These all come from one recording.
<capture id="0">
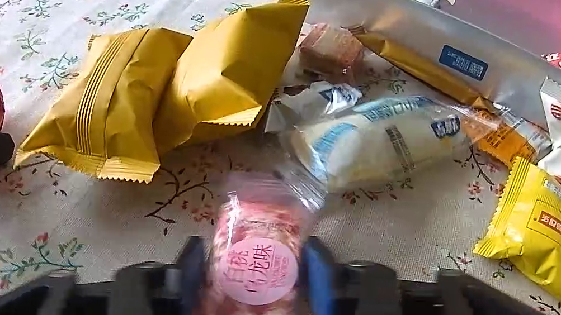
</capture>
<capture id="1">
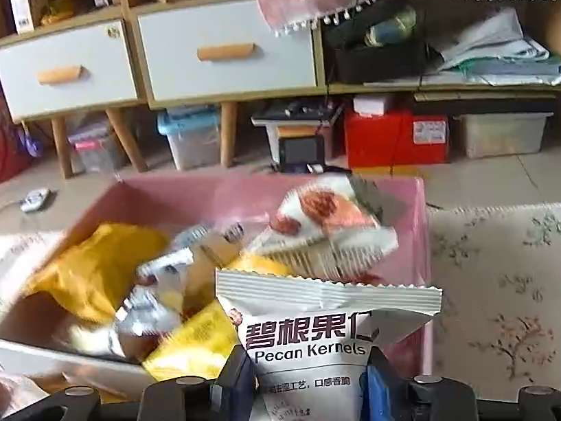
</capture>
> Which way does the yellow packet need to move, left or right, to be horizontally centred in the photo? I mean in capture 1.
Right
